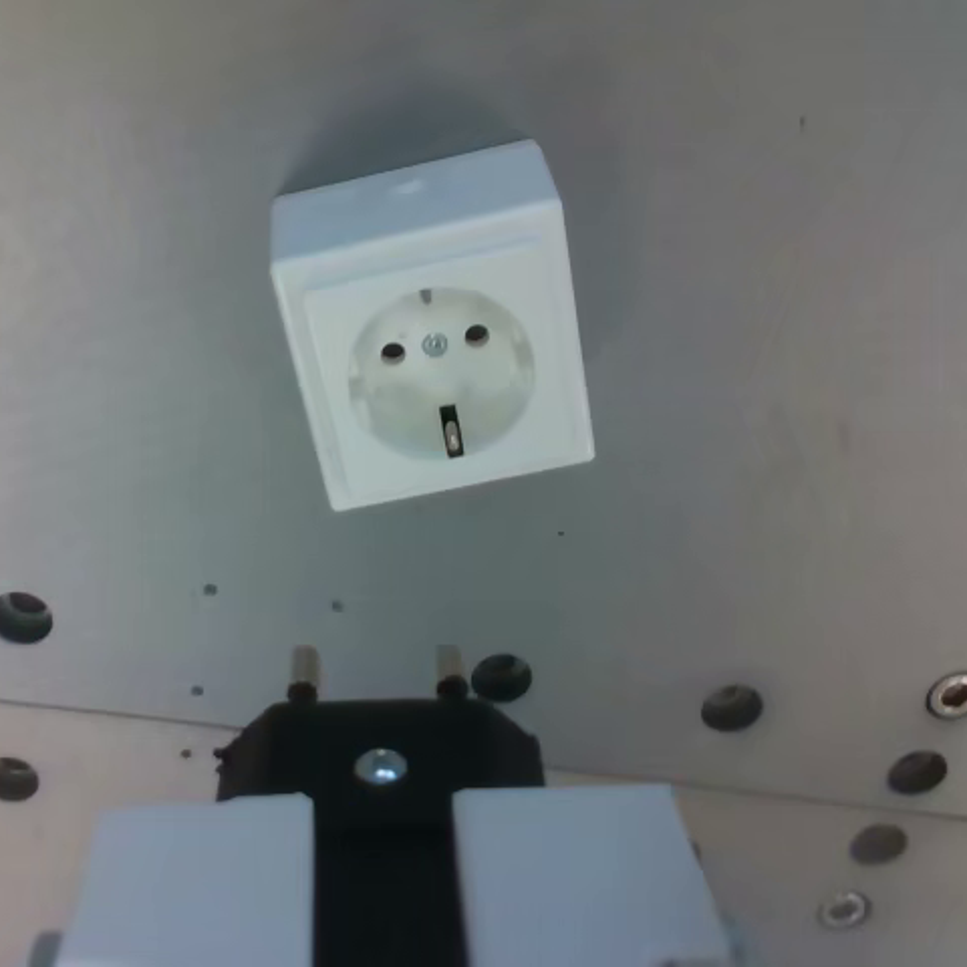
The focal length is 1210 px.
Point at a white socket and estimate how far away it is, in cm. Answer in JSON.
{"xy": [422, 281], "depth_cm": 25.0}
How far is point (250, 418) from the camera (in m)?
0.320
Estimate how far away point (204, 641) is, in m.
0.355
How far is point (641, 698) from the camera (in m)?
0.367
